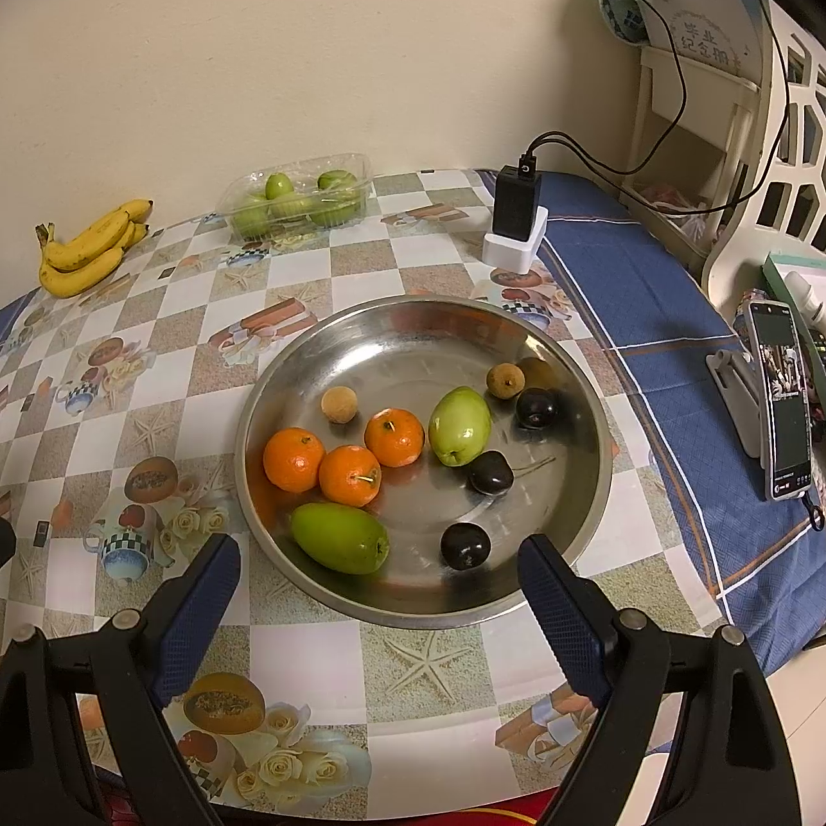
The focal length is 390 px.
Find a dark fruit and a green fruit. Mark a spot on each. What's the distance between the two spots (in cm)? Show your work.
Dark fruit: pixel (465, 543), depth ≈ 20.3 cm
Green fruit: pixel (347, 540), depth ≈ 20.1 cm
Difference in the image plane ≈ 6.3 cm
Depth difference = 20.3 - 20.1 = 0.2 cm
Total distance = √(difference in the image plane² + depth difference²) = √(6.3² + 0.2²) = 6.3 cm
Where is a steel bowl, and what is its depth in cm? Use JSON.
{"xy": [401, 351], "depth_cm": 30.2}
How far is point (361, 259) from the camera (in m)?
0.380
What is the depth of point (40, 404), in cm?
33.4
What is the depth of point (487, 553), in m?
0.203
